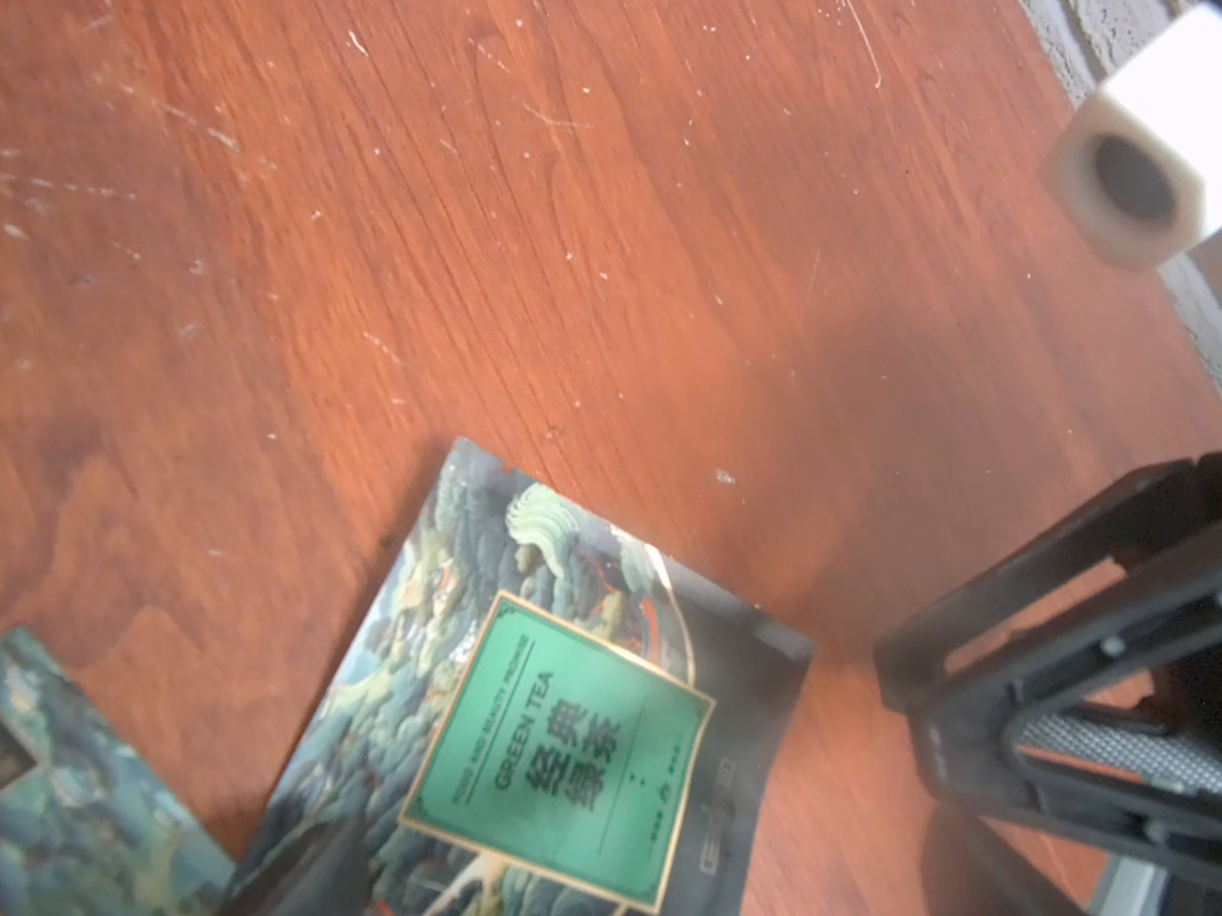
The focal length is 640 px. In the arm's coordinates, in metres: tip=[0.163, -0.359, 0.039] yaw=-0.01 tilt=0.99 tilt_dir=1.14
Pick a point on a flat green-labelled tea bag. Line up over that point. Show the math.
Flat green-labelled tea bag: pixel (559, 747)
Going straight down, the gripper lands at: (563, 822)
Error right in the picture ≈ -0.001 m
Error up in the picture ≈ 0.013 m
Picture right, in the arm's axes = (cos(yaw), sin(yaw)) = (cos(-0.01), sin(-0.01)) = (1.000, -0.010)
Picture up, in the arm's axes = (-sin(yaw), cos(yaw)) = (0.010, 1.000)
Move = error right × picture right + error up × picture up = -0.001 × (1.000, -0.010) + 0.013 × (0.010, 1.000) = (-0.001, 0.013) m
Goal = tip + move = (0.163, -0.359) + (-0.001, 0.013) = (0.162, -0.346) m
Distance to move = √((-0.001)² + 0.013²) = 0.013 m
Lined up before moving (within 0.02 m)? 0.013 < 0.02, so yes
